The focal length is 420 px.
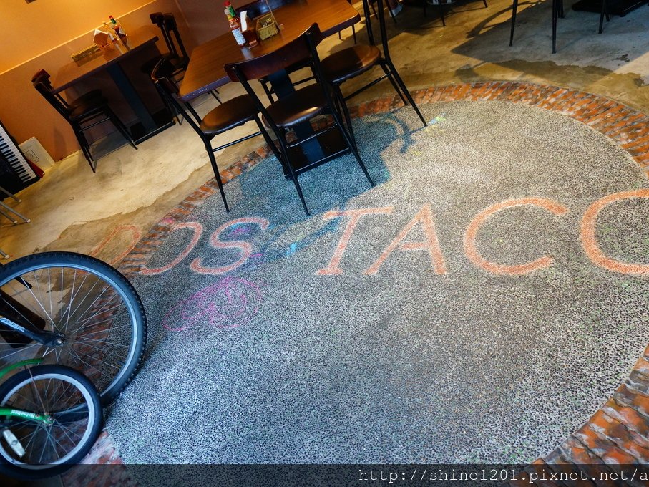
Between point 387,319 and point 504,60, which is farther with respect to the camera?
point 504,60

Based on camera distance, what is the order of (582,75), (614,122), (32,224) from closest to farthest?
(614,122), (582,75), (32,224)

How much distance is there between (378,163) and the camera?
2984 millimetres

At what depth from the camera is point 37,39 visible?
5153 mm

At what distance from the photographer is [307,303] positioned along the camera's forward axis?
7.37 ft

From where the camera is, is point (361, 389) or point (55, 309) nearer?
point (361, 389)

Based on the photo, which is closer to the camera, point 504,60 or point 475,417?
point 475,417

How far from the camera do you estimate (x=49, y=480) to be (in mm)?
1997

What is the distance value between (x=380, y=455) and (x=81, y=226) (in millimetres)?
3534

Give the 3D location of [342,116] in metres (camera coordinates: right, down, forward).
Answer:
(0.16, -1.10, 3.63)

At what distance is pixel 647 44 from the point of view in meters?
2.91

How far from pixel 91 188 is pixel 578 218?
179 inches

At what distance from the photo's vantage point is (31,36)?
16.8 feet

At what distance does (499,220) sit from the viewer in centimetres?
221

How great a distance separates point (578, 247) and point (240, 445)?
5.73 ft

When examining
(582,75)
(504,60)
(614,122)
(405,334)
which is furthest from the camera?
(504,60)

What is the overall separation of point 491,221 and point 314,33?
4.78 ft

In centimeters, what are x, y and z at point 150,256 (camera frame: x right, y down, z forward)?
(-127, 10, 310)

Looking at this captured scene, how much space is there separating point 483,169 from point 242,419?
6.34 ft

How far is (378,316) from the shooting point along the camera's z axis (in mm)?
2017

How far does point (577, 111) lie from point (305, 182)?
1863 millimetres

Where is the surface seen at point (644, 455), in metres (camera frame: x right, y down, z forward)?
(1.01, 0.67, 1.31)

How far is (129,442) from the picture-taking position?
196 centimetres
